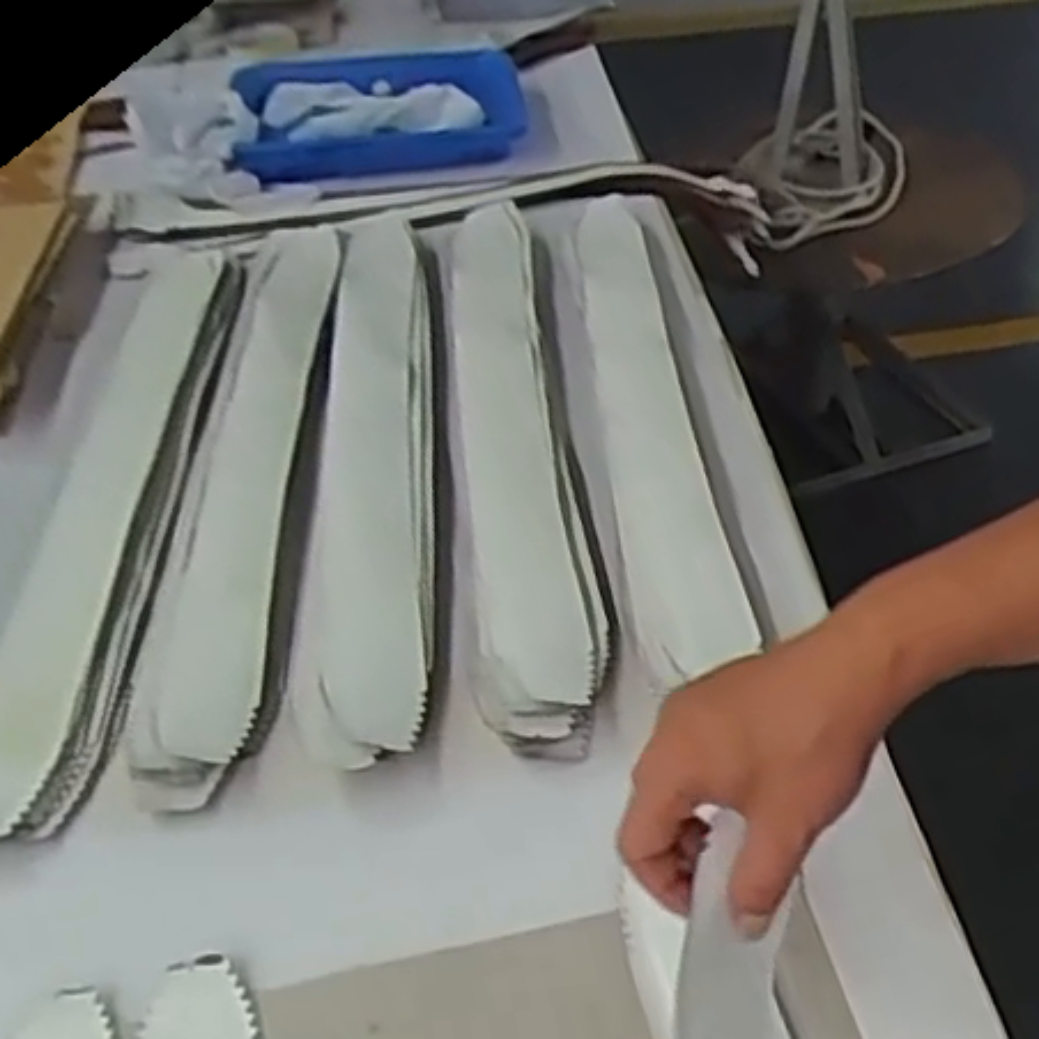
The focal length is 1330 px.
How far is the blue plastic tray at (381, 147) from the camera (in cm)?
126.4
